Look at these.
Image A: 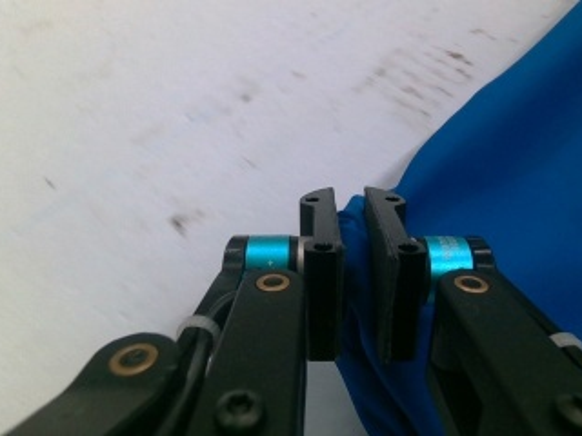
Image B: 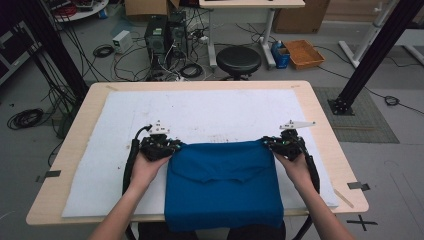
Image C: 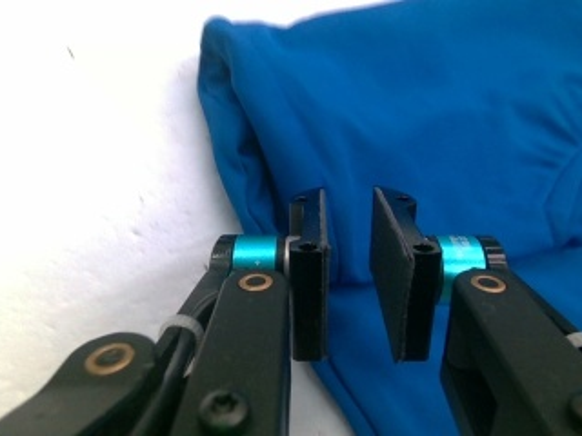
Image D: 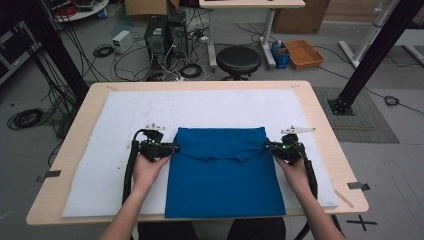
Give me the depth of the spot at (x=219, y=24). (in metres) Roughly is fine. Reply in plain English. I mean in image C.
Estimated at 0.12 meters.

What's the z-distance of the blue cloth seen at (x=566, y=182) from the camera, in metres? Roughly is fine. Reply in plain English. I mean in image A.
Maybe 0.17 meters.

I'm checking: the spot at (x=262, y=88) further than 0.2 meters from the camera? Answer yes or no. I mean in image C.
no

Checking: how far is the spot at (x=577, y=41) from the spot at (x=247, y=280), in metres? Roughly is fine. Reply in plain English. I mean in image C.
They're about 0.23 meters apart.

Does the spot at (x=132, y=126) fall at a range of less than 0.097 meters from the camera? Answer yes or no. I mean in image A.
no

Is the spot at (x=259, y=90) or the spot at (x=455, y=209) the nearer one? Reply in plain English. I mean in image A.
The closer one is the spot at (x=455, y=209).

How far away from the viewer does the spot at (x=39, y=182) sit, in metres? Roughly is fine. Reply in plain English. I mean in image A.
0.17 meters or so.

